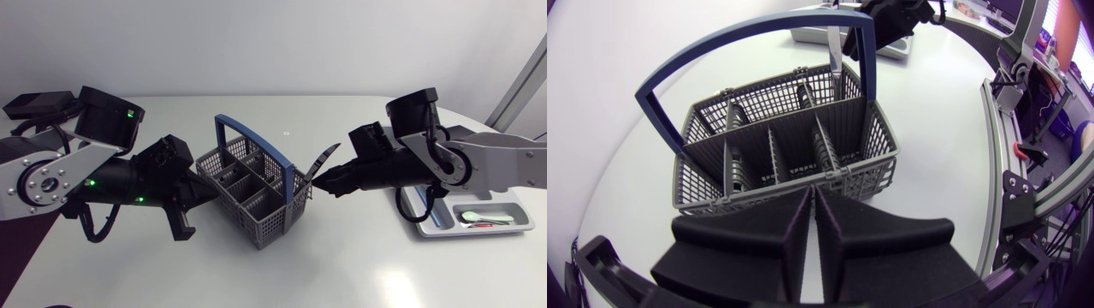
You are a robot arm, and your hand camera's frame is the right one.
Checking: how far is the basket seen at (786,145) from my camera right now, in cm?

22.2 centimetres

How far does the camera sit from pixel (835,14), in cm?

11.6 centimetres

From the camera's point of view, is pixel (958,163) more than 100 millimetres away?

Yes

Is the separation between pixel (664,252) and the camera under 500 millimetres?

Yes

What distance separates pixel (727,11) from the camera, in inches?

23.9 inches

